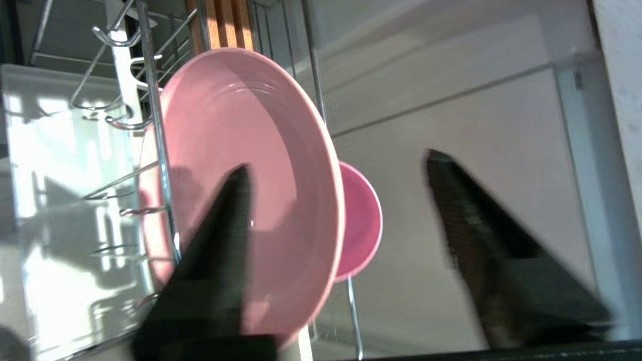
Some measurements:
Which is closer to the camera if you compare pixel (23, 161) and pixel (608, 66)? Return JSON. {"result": "pixel (608, 66)"}
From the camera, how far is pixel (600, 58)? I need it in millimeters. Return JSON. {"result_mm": 259}
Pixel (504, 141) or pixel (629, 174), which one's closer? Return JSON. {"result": "pixel (629, 174)"}
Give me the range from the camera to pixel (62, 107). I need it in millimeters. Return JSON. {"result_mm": 448}
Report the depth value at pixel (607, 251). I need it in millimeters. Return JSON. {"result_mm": 275}
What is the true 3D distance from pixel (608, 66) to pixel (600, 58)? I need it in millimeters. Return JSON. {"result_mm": 13}
